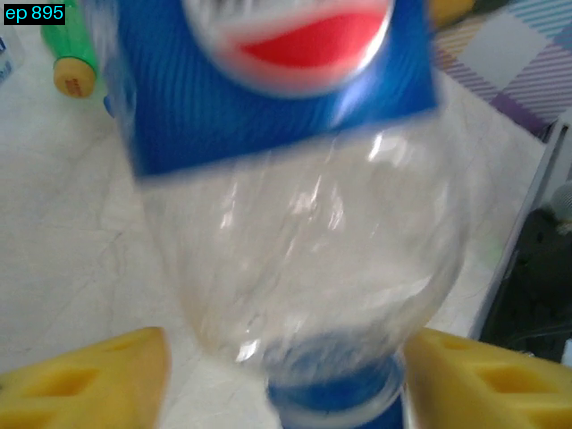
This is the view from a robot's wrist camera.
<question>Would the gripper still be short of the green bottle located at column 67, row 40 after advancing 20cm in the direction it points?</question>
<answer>Yes</answer>
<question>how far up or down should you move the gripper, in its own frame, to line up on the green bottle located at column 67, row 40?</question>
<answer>7.7cm up</answer>
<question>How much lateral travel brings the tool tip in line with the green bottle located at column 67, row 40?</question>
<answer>18.2cm left</answer>
